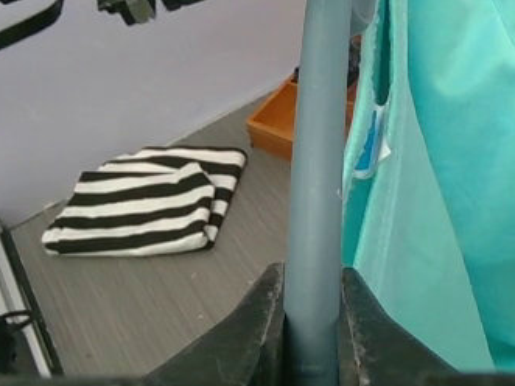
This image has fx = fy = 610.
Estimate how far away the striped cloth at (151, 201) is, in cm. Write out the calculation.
Real size ≈ 21.0 cm
Endpoints: (67, 201), (229, 201)
Size in pixels = 229 − 67 = 162 px
Depth = focal length × real size ÷ size in pixels = 610 × 21.0 ÷ 162 = 79.1 cm
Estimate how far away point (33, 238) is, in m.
0.774
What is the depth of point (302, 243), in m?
0.110
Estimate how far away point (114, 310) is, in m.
0.686
